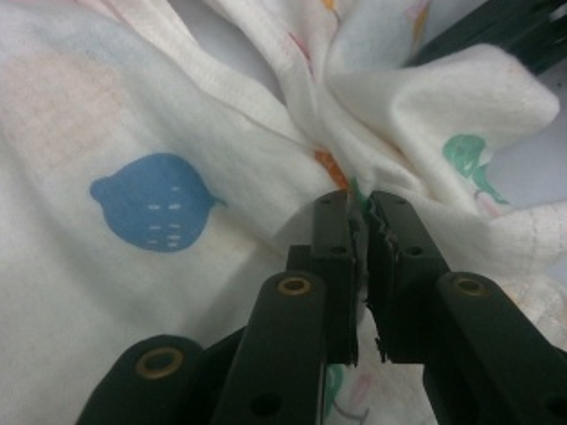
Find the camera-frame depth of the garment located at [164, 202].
The image puts the garment located at [164, 202] at a depth of 9.6 cm.
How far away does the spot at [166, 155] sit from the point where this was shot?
In camera coordinates, the spot at [166, 155] has a depth of 9.8 cm.
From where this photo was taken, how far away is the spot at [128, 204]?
The spot at [128, 204] appears at a camera distance of 9.3 cm.
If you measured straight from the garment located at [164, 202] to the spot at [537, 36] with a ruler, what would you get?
A string stretched from the garment located at [164, 202] to the spot at [537, 36] would measure 10.8 cm.
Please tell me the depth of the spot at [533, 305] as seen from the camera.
From where the picture was taken, the spot at [533, 305] is about 9.6 cm away.
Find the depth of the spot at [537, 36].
The depth of the spot at [537, 36] is 10.0 cm.
